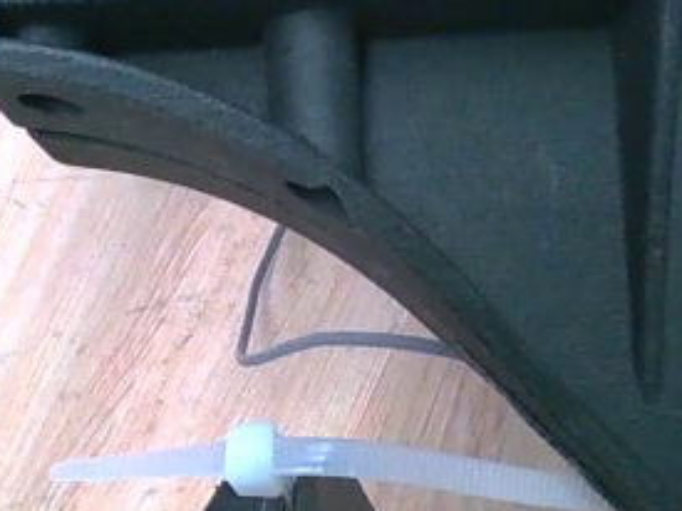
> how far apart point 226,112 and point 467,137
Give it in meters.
approx 0.030 m
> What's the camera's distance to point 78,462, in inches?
Point 78,462 sits about 12.4 in away.
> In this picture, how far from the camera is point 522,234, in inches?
Its depth is about 4.6 in.
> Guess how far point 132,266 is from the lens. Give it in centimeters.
Roughly 34.3 cm from the viewpoint.
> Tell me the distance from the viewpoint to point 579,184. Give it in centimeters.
Close to 11.8 cm.
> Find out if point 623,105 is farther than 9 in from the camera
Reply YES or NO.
NO.
